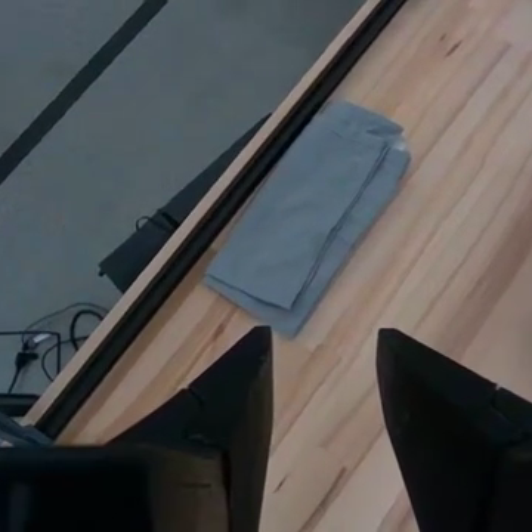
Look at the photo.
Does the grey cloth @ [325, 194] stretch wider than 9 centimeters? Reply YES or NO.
YES.
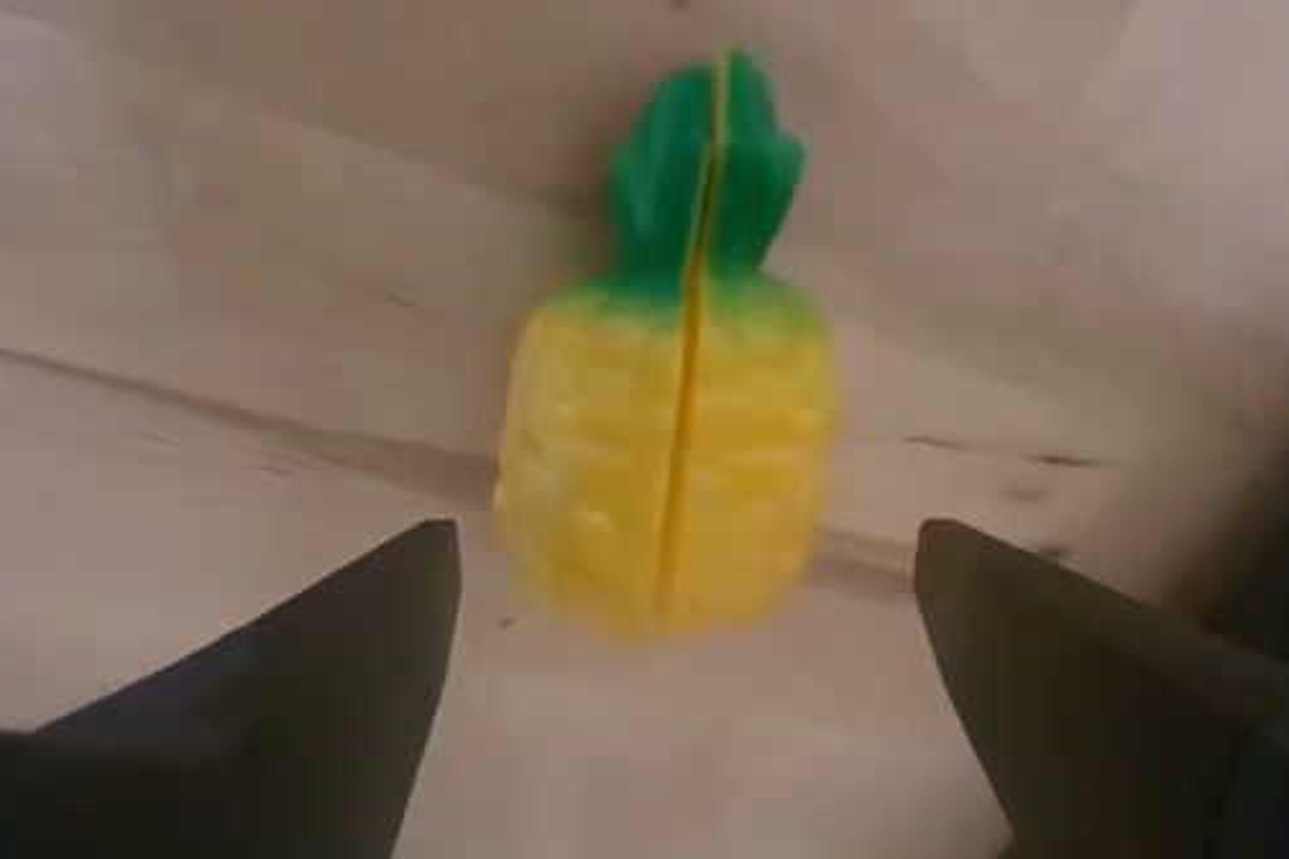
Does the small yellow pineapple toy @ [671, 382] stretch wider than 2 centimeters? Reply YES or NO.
YES.
